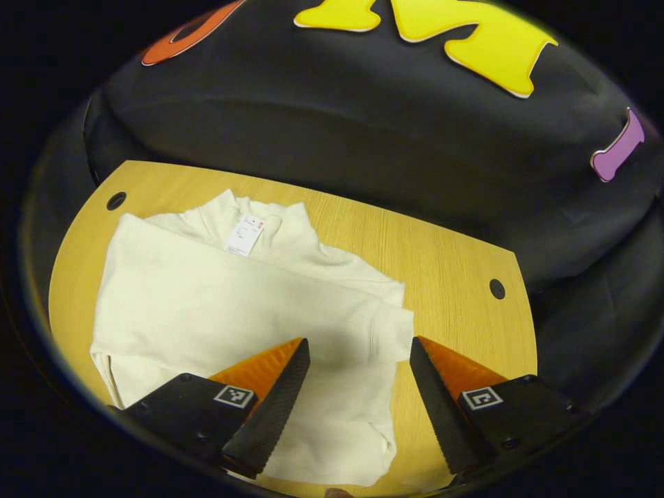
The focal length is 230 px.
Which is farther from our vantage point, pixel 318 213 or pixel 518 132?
pixel 318 213

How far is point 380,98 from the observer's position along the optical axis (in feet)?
0.784

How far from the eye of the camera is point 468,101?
0.670 feet

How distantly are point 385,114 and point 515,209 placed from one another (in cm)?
34.8

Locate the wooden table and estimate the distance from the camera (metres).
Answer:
(458, 270), 0.399 metres

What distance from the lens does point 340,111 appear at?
27.0 cm

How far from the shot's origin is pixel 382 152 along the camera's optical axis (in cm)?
32.6

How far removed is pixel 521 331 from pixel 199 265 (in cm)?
67.3

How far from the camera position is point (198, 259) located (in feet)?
0.933

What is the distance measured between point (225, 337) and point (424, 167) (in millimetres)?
419

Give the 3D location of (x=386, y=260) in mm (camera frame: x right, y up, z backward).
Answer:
(94, -22, -373)

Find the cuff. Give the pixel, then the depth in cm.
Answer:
(395,332), 29.4 cm

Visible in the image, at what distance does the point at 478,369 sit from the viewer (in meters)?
0.082

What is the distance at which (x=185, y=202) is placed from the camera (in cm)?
33.7

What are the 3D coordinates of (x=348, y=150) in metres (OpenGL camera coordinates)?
(0.022, 0.187, -0.335)

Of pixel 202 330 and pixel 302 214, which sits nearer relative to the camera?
pixel 202 330

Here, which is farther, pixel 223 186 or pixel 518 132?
pixel 223 186

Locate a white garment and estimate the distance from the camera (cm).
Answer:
[216, 311], 25.2 cm

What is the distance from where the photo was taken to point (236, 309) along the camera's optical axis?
260 mm

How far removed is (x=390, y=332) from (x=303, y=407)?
17.4 cm
